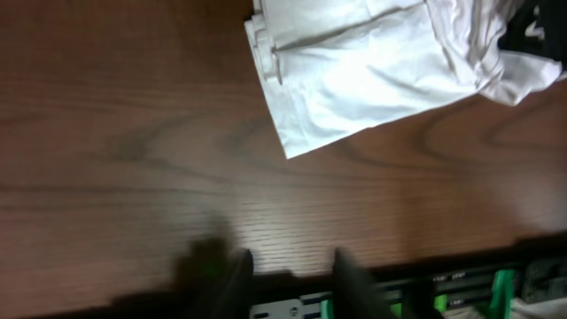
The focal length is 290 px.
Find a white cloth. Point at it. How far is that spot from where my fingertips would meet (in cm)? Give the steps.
Where the fingertips would meet: at (282, 262), depth ≈ 9.5 cm
White cloth: at (414, 58), depth ≈ 28.1 cm
Forward = object depth − fingertip depth = 28.1 − 9.5 = 18.6 cm
Right of the fingertips ≈ 12.7 cm
Down from the fingertips ≈ -13.4 cm
Total distance = √(forward² + right² + down²) = √(18.6² + 12.7² + (-13.4)²) = 26.2 cm
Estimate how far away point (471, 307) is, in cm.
37.9
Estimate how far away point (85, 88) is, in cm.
25.1
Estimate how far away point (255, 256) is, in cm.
31.8
